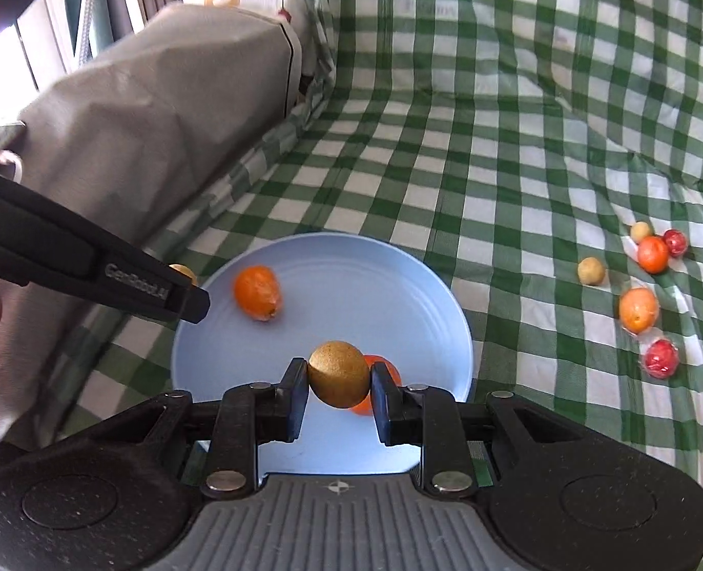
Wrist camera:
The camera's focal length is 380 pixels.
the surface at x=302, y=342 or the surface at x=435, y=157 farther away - The surface at x=435, y=157
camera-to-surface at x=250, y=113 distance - 0.37 metres
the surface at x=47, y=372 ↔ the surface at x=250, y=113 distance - 0.32 metres
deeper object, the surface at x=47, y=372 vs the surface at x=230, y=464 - The surface at x=47, y=372
